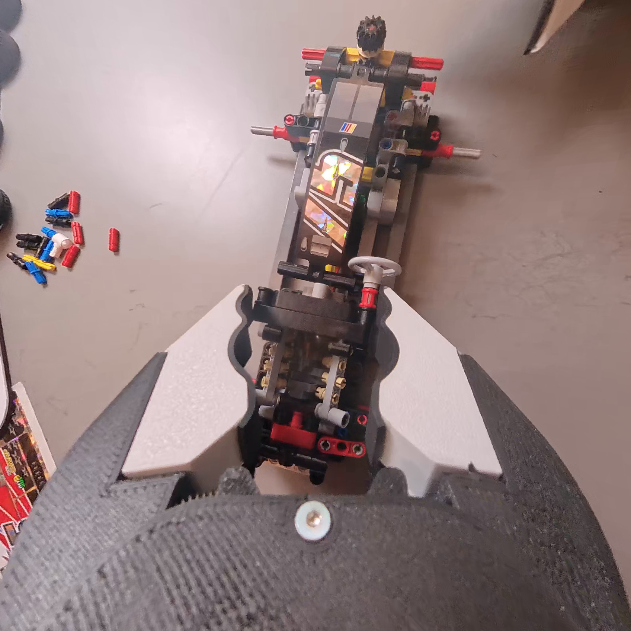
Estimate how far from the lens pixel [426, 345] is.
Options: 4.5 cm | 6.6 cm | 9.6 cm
9.6 cm
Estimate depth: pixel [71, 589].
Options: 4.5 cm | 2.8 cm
4.5 cm
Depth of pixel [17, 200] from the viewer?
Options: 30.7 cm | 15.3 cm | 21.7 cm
21.7 cm
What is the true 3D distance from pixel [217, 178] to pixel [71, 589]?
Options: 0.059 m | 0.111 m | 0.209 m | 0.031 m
0.209 m
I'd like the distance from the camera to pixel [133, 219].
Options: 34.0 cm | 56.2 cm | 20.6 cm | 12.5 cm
20.6 cm
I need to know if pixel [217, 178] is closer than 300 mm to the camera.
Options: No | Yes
Yes
